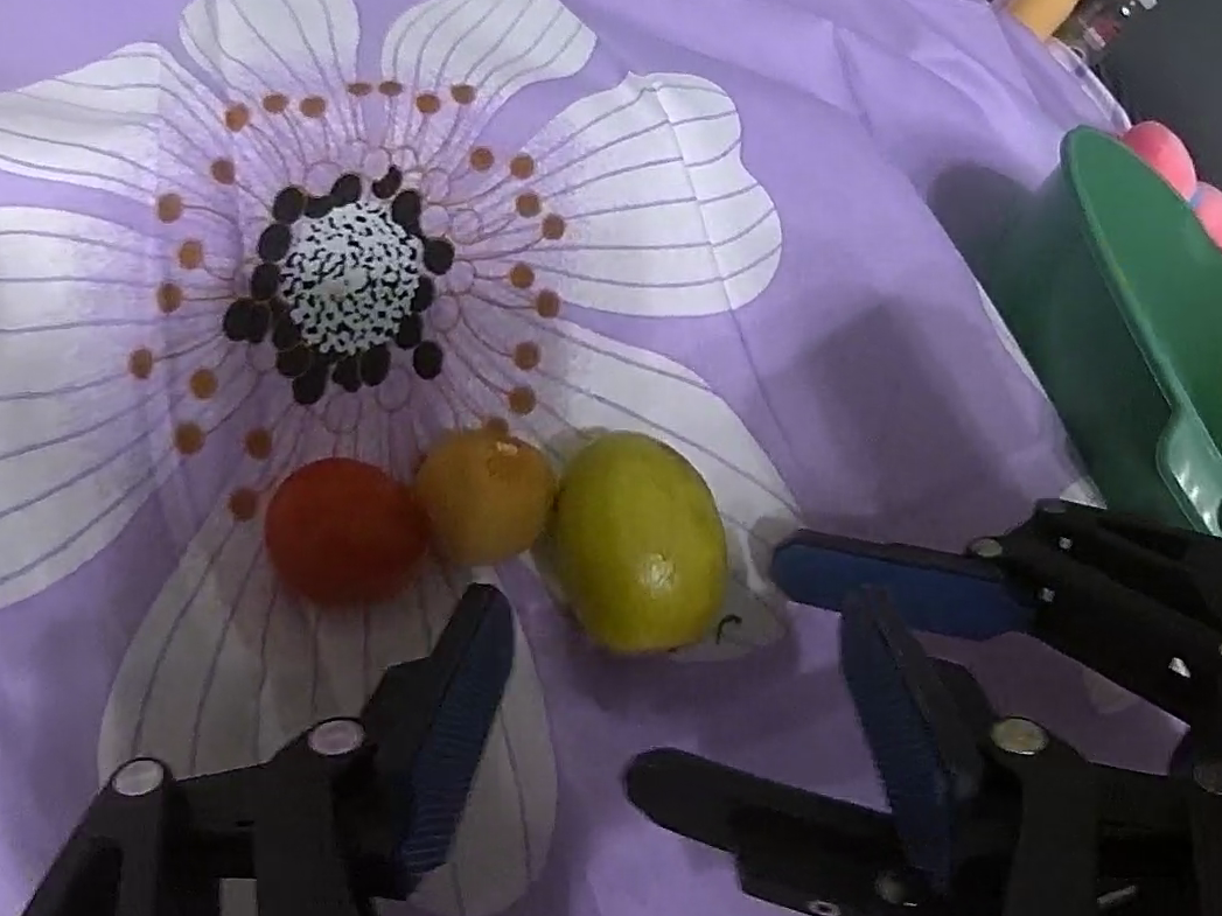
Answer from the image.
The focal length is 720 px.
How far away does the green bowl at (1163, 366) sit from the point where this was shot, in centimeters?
17.2 cm

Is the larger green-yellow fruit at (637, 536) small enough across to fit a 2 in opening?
Yes

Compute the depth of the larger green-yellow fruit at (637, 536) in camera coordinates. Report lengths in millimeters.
128 mm

